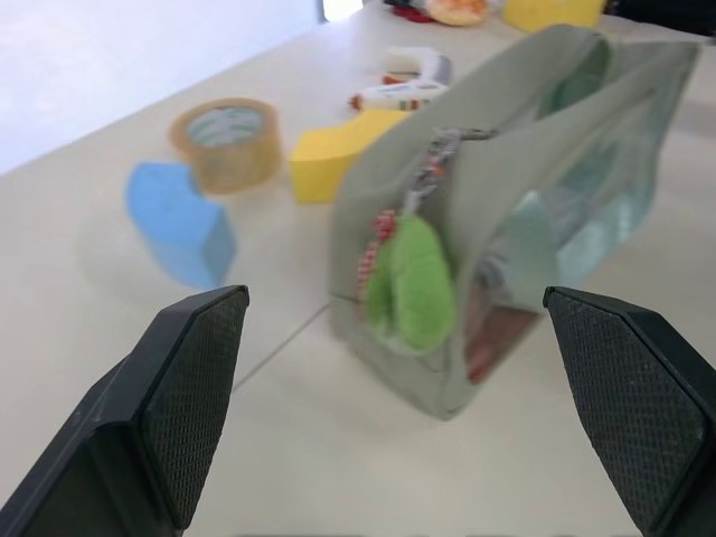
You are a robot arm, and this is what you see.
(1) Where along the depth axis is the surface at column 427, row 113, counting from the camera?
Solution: Its depth is about 21.9 cm.
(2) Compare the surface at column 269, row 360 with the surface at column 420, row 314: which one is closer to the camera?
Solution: the surface at column 420, row 314
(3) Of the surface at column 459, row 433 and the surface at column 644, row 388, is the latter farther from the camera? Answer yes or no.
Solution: No
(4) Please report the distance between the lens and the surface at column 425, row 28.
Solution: Around 64.8 cm.
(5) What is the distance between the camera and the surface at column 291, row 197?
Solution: The surface at column 291, row 197 sits about 40.2 cm away.
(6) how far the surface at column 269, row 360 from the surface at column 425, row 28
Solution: 57.3 cm or so.
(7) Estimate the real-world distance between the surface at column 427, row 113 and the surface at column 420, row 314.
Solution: Approximately 10.5 cm.
